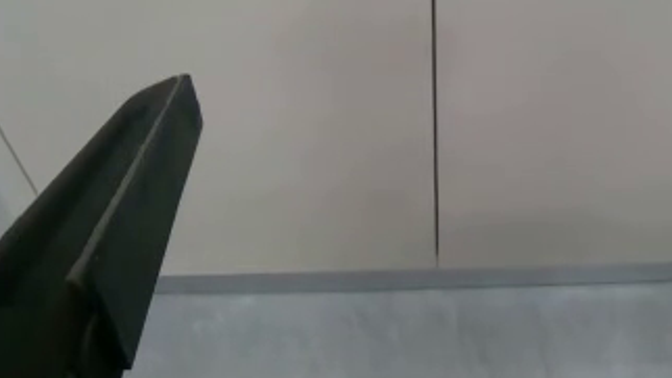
**Question:** Pixel column 491, row 197 and pixel column 393, row 305: how much farther off is the second one (millimetres)? Just the number.
**Answer:** 178

**Question:** How much more remote from the camera is pixel column 510, row 360 than pixel column 670, row 90 (millimetres)? Just the number.
**Answer:** 217

**Question:** Tell me the distance from the viewpoint to pixel column 249, row 15. Report lengths in millimetres. Just the number.
**Answer:** 491

**Question:** Need depth of pixel column 464, row 36 from the camera. Report lengths in millimetres. Just the number.
**Answer:** 491

**Question:** What depth does the camera see pixel column 259, row 17 at (millimetres)? Just the number.
**Answer:** 491

**Question:** need distance pixel column 249, row 15 to pixel column 393, row 305
Report lengths in millimetres. Just the number.
**Answer:** 419

